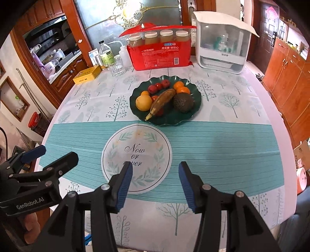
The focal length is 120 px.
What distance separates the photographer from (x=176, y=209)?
0.749 ft

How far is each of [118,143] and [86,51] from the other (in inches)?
28.74

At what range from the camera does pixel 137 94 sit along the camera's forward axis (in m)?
0.411

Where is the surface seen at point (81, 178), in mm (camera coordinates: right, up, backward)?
(-228, -141, -293)

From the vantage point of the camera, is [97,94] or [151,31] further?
[97,94]

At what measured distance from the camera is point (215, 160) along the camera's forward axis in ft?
0.898

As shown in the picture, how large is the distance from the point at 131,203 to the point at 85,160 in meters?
0.200

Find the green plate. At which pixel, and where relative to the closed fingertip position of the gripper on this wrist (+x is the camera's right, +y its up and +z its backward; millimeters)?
[196, 104], offset (124, 125, -216)

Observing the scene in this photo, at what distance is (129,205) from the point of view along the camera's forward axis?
0.806ft

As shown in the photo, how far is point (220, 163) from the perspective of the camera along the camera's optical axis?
0.267 m

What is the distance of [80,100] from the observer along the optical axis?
497 millimetres

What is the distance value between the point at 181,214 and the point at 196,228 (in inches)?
2.21

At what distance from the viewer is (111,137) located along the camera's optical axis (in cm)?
35.4

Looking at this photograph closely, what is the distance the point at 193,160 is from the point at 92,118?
39.1 cm

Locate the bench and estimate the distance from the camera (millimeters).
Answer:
(222, 139), 298 millimeters

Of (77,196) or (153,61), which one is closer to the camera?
(77,196)

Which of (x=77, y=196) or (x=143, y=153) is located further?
(x=143, y=153)

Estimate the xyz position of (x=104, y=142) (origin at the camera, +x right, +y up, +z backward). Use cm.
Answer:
(-15.9, -2.9, -34.8)

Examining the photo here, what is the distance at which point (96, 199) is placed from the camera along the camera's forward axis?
0.214ft
